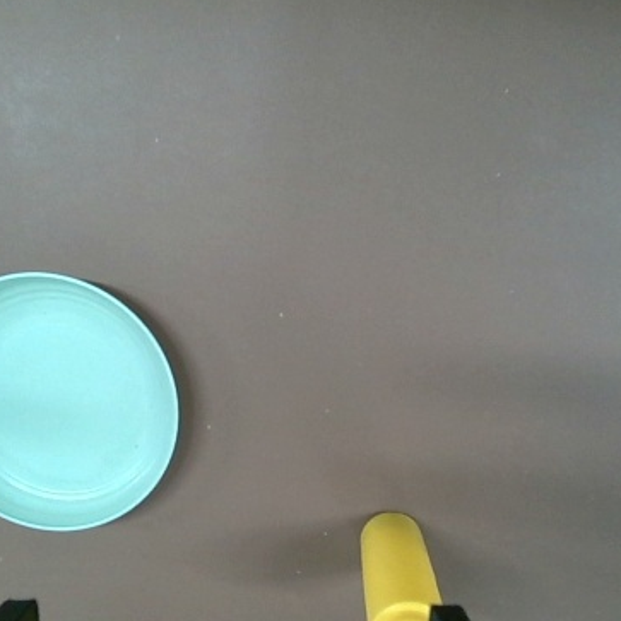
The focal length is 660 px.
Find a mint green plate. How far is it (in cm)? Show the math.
Location: (48, 408)
Edges: (47, 274), (47, 529)
Apparent span = 529 - 274 = 255 px
Real span ~ 19.6 cm
Depth = focal length * real span / apparent span = 660 * 19.6 / 255 = 50.7 cm
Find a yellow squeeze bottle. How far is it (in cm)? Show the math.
Location: (399, 575)
Edges: (367, 605), (440, 598)
Apparent span = sqrt((440 - 367)**2 + (605 - 598)**2) = 73 px
Real span ~ 4.2 cm
Depth = focal length * real span / apparent span = 660 * 4.2 / 73 = 38.0 cm
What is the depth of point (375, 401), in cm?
49.3
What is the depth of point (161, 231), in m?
0.477
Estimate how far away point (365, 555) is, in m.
0.460
